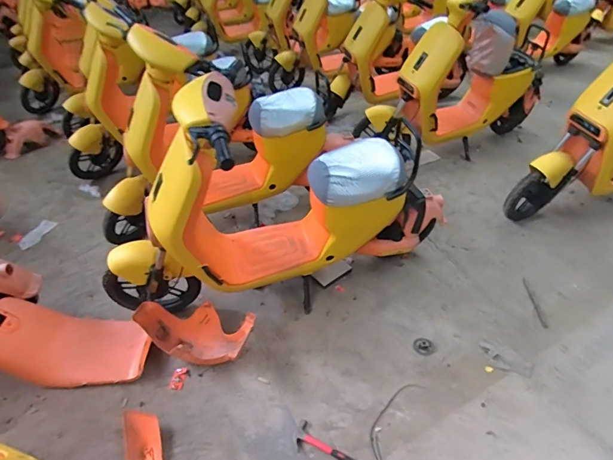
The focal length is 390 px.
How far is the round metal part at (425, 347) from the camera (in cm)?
159.2
